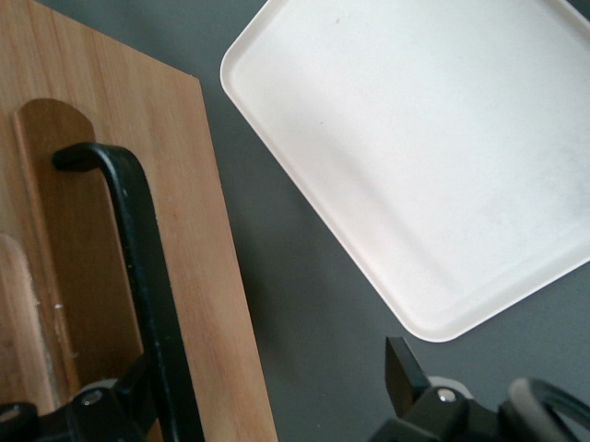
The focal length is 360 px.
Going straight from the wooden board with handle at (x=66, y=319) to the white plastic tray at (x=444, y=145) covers 32 centimetres.
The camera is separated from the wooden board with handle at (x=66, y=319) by 13 centimetres.
